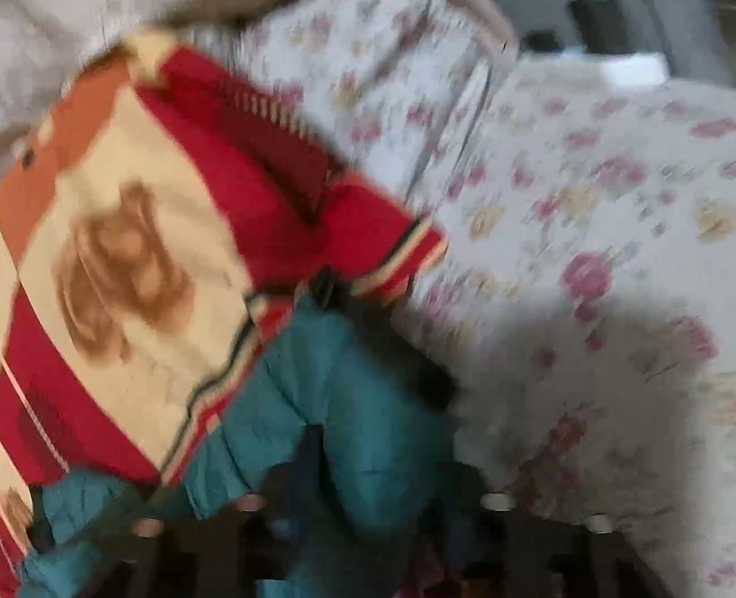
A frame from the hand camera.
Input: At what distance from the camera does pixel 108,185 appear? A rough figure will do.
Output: Approximately 24 centimetres.
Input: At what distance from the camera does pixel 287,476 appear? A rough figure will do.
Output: Approximately 8 centimetres.
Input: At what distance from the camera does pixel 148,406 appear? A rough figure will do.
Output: Approximately 25 centimetres.
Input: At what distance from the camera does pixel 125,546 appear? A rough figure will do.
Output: Approximately 5 centimetres.
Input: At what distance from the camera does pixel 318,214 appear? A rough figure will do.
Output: Approximately 24 centimetres.
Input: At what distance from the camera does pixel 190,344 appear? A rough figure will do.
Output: Approximately 21 centimetres.
